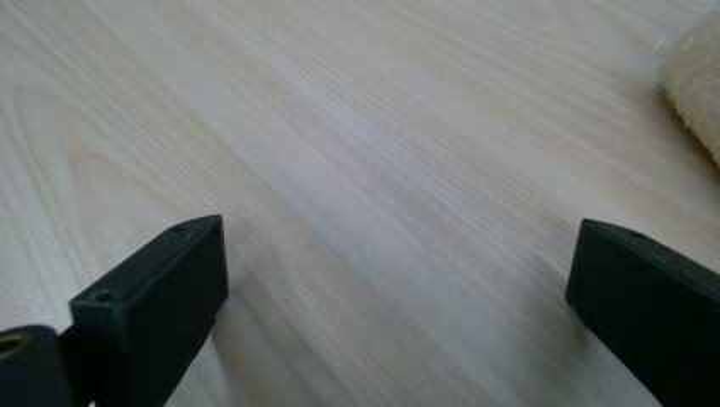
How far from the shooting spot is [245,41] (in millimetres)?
143

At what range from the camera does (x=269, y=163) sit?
4.61 inches

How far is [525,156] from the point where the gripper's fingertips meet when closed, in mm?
50

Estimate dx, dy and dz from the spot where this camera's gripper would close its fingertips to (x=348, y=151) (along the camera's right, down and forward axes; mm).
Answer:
(-12, -23, 7)

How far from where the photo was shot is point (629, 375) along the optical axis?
89 millimetres

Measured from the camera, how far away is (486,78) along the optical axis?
134 mm

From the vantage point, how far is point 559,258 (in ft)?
0.34

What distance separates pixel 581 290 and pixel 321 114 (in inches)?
3.60

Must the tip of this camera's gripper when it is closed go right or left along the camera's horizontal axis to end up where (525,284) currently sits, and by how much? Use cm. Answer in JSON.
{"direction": "right", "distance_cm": 3.6}

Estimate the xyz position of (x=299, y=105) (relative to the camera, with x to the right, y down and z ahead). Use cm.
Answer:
(-2.1, -3.4, 12.8)

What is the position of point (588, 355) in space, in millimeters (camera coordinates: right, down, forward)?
(57, 38, 92)

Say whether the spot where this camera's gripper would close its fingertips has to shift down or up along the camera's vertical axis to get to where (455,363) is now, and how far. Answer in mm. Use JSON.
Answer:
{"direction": "down", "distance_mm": 33}

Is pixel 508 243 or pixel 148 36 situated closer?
pixel 508 243

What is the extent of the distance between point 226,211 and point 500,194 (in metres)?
0.08

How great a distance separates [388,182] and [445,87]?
4.5 cm

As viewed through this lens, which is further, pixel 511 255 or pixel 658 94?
pixel 658 94

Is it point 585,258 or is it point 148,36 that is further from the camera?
point 148,36

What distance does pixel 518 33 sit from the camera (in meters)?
0.15

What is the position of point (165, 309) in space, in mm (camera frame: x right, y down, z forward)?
(-32, 18, 61)

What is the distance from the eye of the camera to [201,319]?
0.239 feet

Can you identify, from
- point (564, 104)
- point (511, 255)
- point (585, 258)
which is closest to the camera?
point (585, 258)

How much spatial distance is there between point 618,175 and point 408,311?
0.264 ft

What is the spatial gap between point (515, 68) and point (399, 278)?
92 mm

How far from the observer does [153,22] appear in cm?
14.8

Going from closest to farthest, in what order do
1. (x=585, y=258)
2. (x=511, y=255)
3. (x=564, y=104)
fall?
1. (x=585, y=258)
2. (x=511, y=255)
3. (x=564, y=104)

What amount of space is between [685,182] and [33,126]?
21.4 centimetres

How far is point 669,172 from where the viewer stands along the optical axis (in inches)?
4.57
